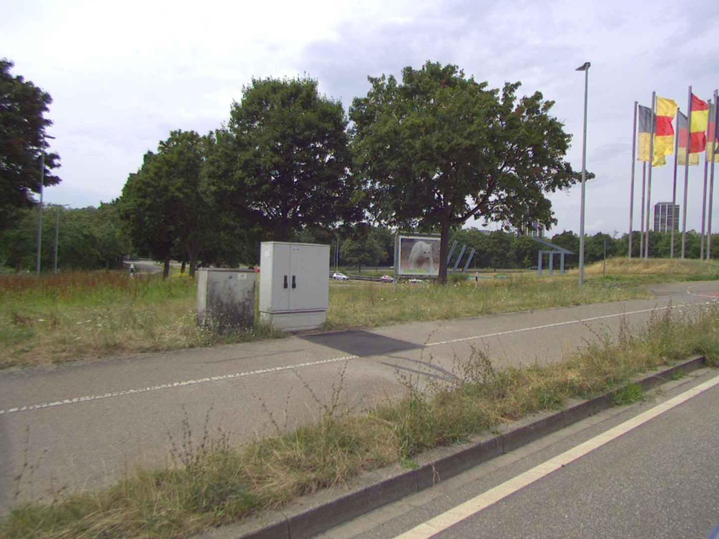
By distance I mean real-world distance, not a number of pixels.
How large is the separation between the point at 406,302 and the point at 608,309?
4940mm

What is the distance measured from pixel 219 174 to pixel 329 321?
24.8 metres

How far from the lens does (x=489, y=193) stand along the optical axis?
100ft

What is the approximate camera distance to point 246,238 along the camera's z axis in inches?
1681

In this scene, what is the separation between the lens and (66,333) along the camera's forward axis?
6870 mm

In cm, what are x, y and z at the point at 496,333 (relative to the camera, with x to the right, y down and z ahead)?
(229, 103, 839)

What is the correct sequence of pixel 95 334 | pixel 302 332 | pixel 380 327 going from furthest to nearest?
1. pixel 380 327
2. pixel 302 332
3. pixel 95 334

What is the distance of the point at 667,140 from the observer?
56.4 m

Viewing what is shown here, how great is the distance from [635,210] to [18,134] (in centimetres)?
6268

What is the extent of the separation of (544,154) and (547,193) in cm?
221

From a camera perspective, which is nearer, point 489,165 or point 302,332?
point 302,332

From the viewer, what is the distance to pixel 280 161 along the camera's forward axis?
1149 inches

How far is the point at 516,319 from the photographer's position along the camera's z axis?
10.2 m

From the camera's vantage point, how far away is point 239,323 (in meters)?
7.36

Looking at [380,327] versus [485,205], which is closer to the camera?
[380,327]

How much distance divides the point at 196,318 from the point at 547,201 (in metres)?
23.8

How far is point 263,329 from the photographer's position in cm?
758

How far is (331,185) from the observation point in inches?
1211

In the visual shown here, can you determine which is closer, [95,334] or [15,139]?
[95,334]

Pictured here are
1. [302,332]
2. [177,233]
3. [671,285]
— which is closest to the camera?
[302,332]

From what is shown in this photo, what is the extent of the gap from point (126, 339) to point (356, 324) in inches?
144

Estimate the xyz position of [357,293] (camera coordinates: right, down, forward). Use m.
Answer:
(-0.07, 0.79, 17.14)

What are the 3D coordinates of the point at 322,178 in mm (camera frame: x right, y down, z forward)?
(-2349, -5443, 30977)
